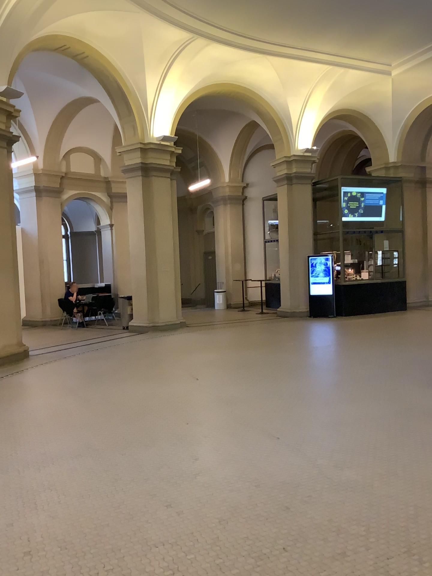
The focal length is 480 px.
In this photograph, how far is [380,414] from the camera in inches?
192

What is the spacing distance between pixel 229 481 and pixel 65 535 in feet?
3.92

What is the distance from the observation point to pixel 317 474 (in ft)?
11.8

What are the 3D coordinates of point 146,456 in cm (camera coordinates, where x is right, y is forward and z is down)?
(-58, 402, 147)

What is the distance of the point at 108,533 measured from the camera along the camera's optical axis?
2.92m

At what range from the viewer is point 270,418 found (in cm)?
490

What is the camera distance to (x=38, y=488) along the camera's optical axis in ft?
11.6

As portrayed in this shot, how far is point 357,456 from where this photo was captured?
3885 millimetres

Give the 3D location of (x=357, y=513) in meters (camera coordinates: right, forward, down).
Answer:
(0.90, 3.02, 1.46)

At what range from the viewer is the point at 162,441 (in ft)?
14.3

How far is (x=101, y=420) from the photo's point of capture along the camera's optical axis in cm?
498

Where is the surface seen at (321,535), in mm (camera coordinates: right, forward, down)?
(625, 2803, 1487)

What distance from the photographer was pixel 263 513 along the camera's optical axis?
3.08m

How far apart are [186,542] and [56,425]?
2534 mm
